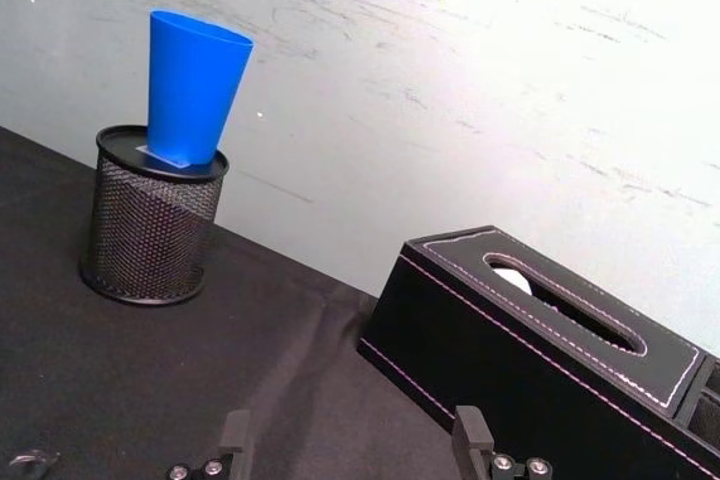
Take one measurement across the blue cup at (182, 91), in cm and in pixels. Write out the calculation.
Real span ≈ 5.0 cm
Opposite edges: (149, 81), (230, 106)
Apparent span = √((230 − 149)² + (106 − 81)²) = 85 px
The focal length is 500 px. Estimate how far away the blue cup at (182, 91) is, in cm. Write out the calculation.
Depth = focal length × real span / apparent span = 500 × 5.0 / 85 = 29.4 cm
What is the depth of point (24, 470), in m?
0.217
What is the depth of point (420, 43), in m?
0.583
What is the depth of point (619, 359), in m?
0.273
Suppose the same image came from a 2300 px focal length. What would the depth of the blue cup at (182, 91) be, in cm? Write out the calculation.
Depth = focal length × real span / apparent span = 2300 × 5.0 / 85 = 135.3 cm
